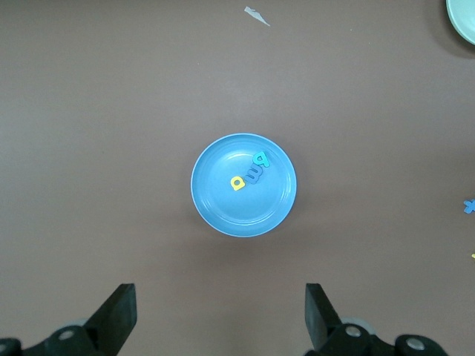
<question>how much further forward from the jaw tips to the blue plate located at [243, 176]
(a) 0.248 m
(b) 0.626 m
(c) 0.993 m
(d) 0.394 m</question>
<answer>d</answer>
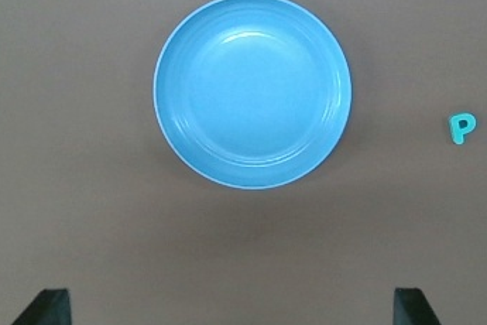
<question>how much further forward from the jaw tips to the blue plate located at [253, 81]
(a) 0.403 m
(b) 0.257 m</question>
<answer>a</answer>
